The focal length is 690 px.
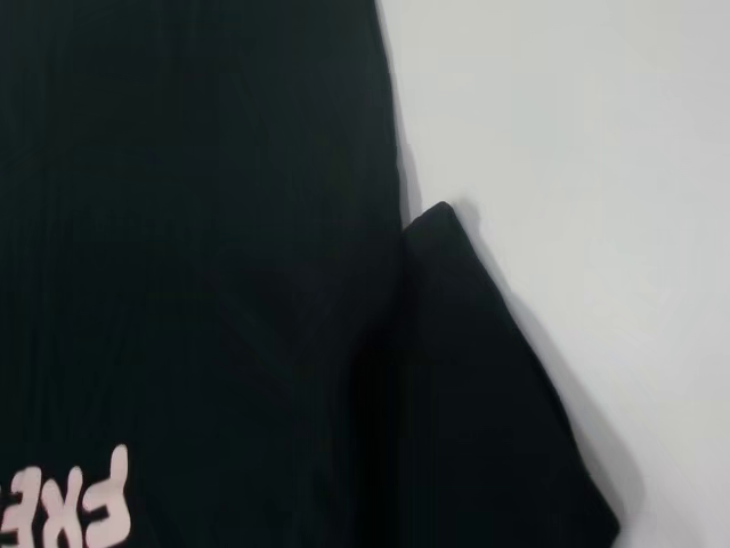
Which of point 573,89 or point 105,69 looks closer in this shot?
point 573,89

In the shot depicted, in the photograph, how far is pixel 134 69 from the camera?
1.536ft

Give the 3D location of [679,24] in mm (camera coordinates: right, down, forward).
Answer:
(112, -91, 254)

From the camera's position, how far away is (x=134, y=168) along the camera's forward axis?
17.03 inches

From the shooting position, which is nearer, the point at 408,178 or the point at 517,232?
the point at 517,232

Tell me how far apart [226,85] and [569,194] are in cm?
22.9

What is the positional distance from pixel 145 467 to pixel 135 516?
0.076 ft

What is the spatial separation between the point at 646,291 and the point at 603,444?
2.06 inches

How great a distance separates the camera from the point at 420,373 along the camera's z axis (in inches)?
10.61

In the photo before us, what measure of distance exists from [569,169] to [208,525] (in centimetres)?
21.7

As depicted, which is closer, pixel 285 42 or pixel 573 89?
pixel 573 89

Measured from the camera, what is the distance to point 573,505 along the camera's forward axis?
0.732 ft

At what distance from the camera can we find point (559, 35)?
0.282 m

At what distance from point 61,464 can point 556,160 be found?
1.015 feet

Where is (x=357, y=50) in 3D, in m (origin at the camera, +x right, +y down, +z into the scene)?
(-0.007, -0.113, 0.347)

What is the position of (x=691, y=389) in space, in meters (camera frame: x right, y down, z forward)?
(0.098, 0.035, 0.215)

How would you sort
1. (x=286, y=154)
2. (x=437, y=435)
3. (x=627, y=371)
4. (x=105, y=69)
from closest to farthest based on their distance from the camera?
(x=627, y=371)
(x=437, y=435)
(x=286, y=154)
(x=105, y=69)

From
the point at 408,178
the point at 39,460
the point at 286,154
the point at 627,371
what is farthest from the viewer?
the point at 39,460

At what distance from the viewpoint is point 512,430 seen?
242 millimetres

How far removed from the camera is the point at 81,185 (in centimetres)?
46.2

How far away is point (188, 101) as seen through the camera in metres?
0.420

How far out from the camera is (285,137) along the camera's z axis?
1.178 ft

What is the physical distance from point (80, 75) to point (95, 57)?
1.8 cm
